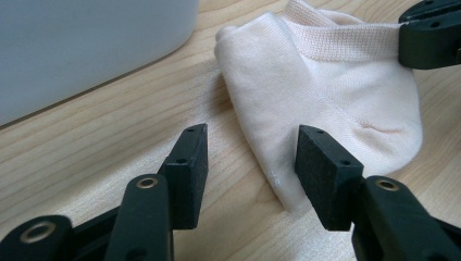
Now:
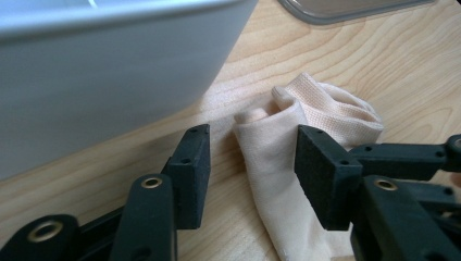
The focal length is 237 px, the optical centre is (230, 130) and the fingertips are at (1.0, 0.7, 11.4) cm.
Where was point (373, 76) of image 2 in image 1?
[384, 4]
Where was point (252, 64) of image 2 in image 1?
[242, 8]
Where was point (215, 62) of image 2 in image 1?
out of view
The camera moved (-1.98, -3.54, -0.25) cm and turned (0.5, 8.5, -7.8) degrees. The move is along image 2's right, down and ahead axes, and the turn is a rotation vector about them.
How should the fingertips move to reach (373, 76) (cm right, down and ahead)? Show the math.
In image 1: (384, 4)
Lens distortion: small
Without the rotation = (384, 4) rotated by (-0.5, -8.5, 7.8) degrees = (351, 35)
Parallax in y = 35 - 76 = -41 px
Pixels from centre = 35 - 130 = -95 px
Depth = (focal length × move down - pixels from centre × move ahead) / parallax = (237 × (-3.54) - (-95) × (-0.25)) / (-41) = (-838.98 - 23.75) / (-41) = -862.73 / (-41) = 21.0 cm
Right of the camera ≈ 12.8 cm
Down from the camera ≈ -4.9 cm
From the fingertips = (right, down, depth) - fingertips = (12.8, -4.9, 21.0) - (1.0, 0.7, 11.4) = (11.8, -5.6, 9.6) cm
Between the fingers? no
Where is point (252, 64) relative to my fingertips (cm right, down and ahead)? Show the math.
In image 1: (242, 8)
Lens distortion: small
Without the rotation = (242, 8) rotated by (-0.5, -8.5, 7.8) degrees = (223, 11)
Parallax in y = 11 - 64 = -53 px
Pixels from centre = 11 - 130 = -119 px
Depth = (focal length × move down - pixels from centre × move ahead) / parallax = (237 × (-3.54) - (-119) × (-0.25)) / (-53) = (-838.98 - 29.75) / (-53) = -868.73 / (-53) = 16.4 cm
Right of the camera = (x - centre x) × depth / focal length = (252 - 230) × 16.4 / 237 = 1.5 cm
Down from the camera = (y - centre y) × depth / focal length = (64 - 130) × 16.4 / 237 = -4.6 cm
From the fingertips = (right, down, depth) - fingertips = (1.5, -4.6, 16.4) - (1.0, 0.7, 11.4) = (0.5, -5.3, 5.0) cm
Between the fingers? no
